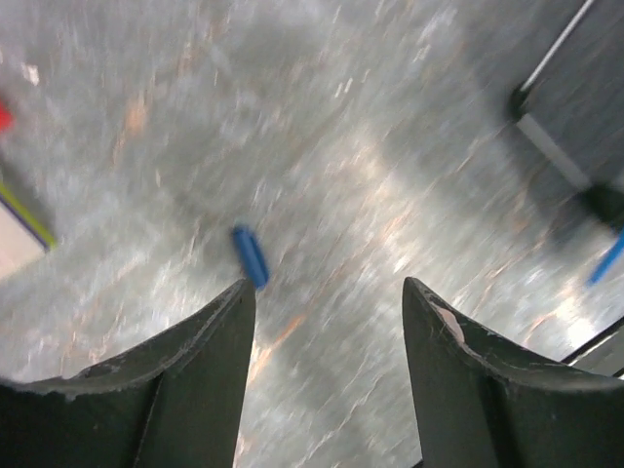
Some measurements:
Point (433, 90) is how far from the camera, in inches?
11.5

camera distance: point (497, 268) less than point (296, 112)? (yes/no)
no

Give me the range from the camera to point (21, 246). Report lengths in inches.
8.9

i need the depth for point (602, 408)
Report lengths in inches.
1.6

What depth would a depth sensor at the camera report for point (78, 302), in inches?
10.5

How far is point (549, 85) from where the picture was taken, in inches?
12.2

